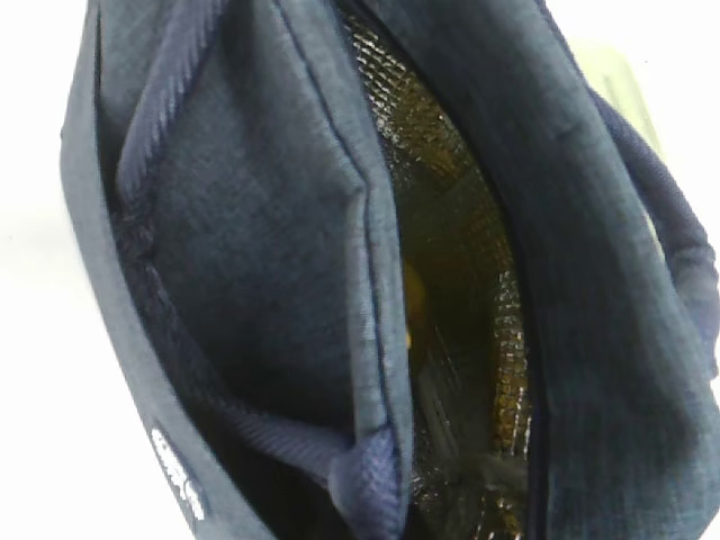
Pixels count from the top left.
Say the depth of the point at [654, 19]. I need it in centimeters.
Roughly 42.7 centimeters.

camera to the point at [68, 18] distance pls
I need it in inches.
Somewhere near 12.2 inches.

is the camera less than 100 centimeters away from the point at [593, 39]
Yes

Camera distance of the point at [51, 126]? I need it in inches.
It's 11.7 inches away.

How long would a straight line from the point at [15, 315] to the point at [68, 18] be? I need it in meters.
About 0.165 meters, straight-line.

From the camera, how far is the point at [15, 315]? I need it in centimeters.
Its depth is about 27.5 centimeters.

